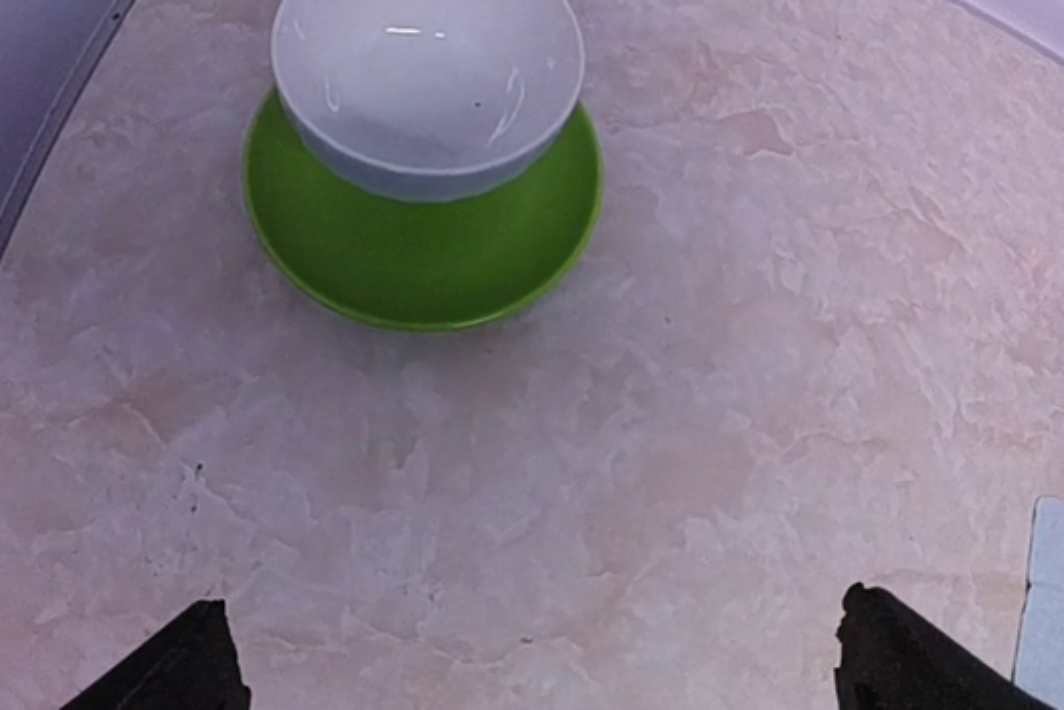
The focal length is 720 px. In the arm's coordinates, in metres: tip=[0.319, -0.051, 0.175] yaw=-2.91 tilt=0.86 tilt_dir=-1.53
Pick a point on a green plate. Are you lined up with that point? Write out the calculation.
Green plate: pixel (391, 263)
Where the gripper would land if it went straight down: (440, 595)
Offset right in the image ≈ -0.022 m
Offset up in the image ≈ 0.129 m
Image right, in the arm's axes = (cos(yaw), sin(yaw)) = (cos(-2.91), sin(-2.91)) = (-0.973, -0.230)
Image up, in the arm's axes = (-sin(yaw), cos(yaw)) = (0.230, -0.973)
Move = offset right × image right + offset up × image up = -0.022 × (-0.973, -0.230) + 0.129 × (0.230, -0.973) = (0.051, -0.120) m
Target = tip + move = (0.319, -0.051) + (0.051, -0.120) = (0.370, -0.171) m
Length of the move = √(0.051² + (-0.120)²) = 0.130 m
Lined up (within 0.02 m)? 0.130 ≥ 0.02, so no
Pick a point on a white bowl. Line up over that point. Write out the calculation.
White bowl: pixel (431, 57)
Where the gripper would land if it went straight down: (440, 595)
Offset right in the image ≈ -0.012 m
Offset up in the image ≈ 0.214 m
Image right, in the arm's axes = (cos(yaw), sin(yaw)) = (cos(-2.91), sin(-2.91)) = (-0.973, -0.230)
Image up, in the arm's axes = (-sin(yaw), cos(yaw)) = (0.230, -0.973)
Move = offset right × image right + offset up × image up = -0.012 × (-0.973, -0.230) + 0.214 × (0.230, -0.973) = (0.061, -0.205) m
Target = tip + move = (0.319, -0.051) + (0.061, -0.205) = (0.380, -0.256) m
Length of the move = √(0.061² + (-0.205)²) = 0.214 m
Lined up already (within 0.02 m)? 0.214 ≥ 0.02, so no
